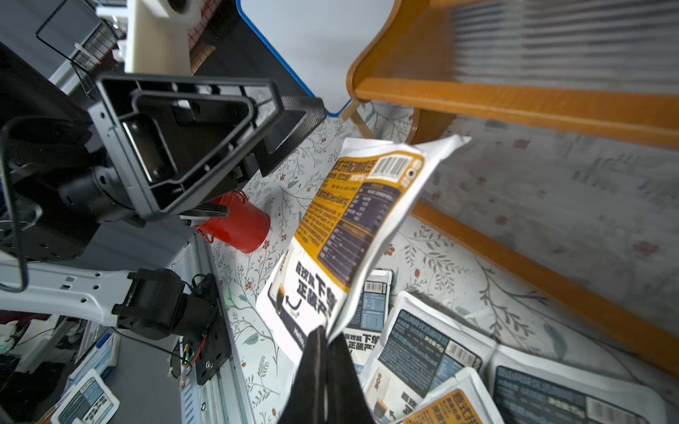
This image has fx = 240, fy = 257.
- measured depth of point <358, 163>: 13.2 centimeters
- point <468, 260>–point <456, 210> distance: 6.1 centimeters
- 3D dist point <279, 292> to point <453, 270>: 21.4 centimeters
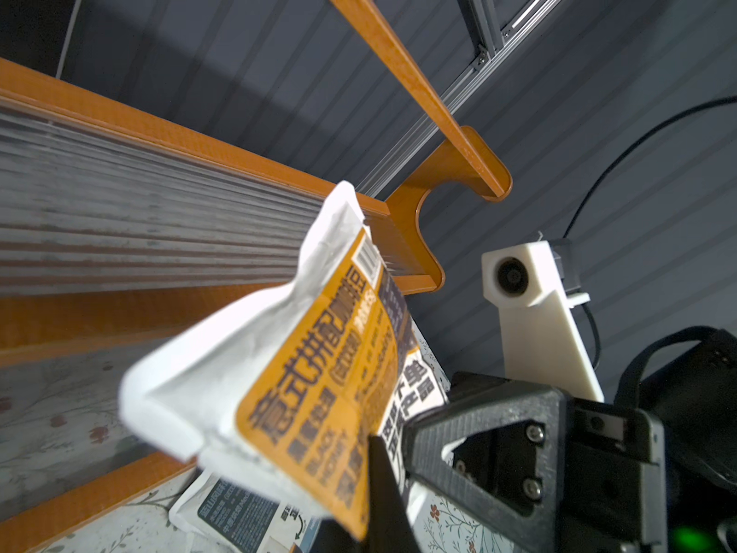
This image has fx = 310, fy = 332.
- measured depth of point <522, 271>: 16.0 centimeters
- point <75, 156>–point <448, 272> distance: 66.4 centimeters
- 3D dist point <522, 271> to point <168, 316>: 16.9 centimeters
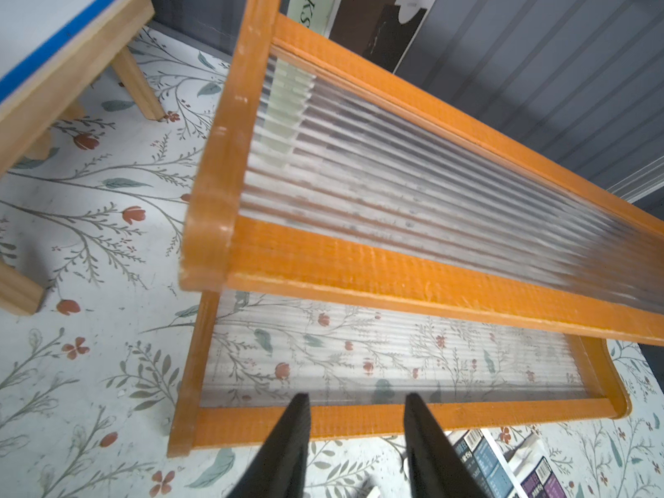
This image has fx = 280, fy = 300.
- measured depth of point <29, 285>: 17.9 centimeters
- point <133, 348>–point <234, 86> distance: 18.3 centimeters
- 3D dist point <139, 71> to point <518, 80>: 48.5 centimeters
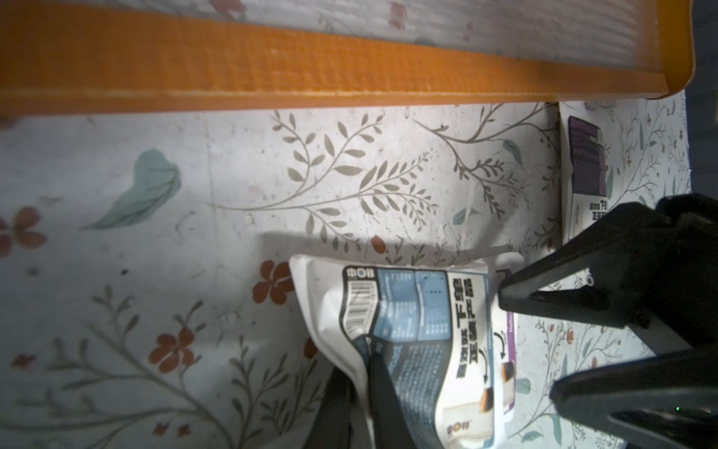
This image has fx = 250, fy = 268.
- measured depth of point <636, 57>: 27.1 centimeters
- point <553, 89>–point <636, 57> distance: 24.2 centimeters
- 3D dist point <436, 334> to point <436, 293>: 1.5 centimeters
